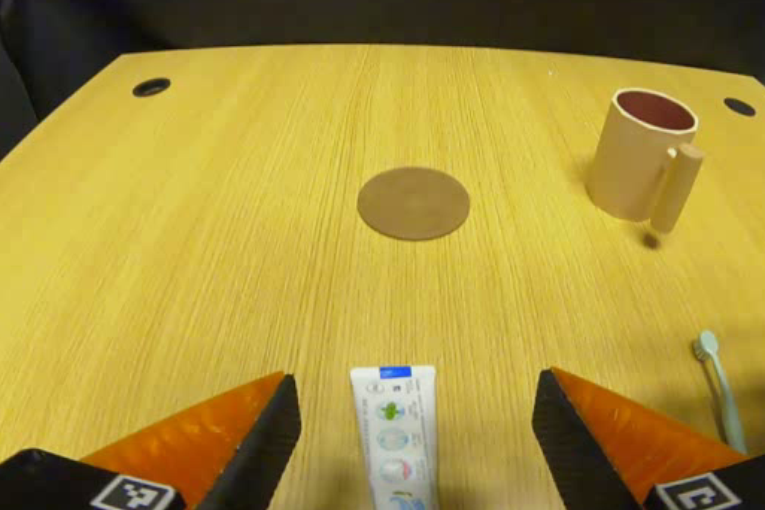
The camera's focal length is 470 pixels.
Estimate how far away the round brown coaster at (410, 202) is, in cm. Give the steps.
Real size ≈ 8.0 cm
Edges: (358, 203), (468, 203)
Apparent size = 468 - 358 = 110 px
Depth = focal length × real size / apparent size = 470 × 8.0 / 110 = 34.2 cm
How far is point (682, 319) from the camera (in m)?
0.263
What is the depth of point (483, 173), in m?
0.379
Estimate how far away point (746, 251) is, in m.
0.314
